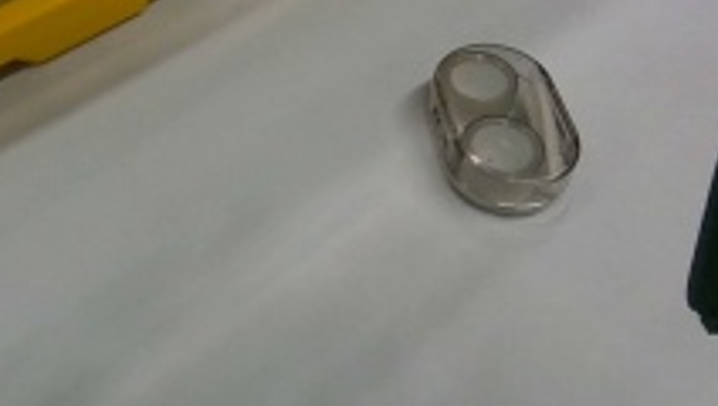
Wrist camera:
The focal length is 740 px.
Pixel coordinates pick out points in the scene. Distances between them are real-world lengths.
Give me the direct distance from the point at 563,326 to the point at 621,28. Answer in a sentence.
=> distance from the point at 563,326 to the point at 621,28 is roughly 139 millimeters
Estimate the camera's range to the point at 570,62. Answer in a sentence.
=> Relative to the camera, the point at 570,62 sits at a depth of 291 millimeters.
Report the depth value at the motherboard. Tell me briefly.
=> I don't see any motherboard in this image.
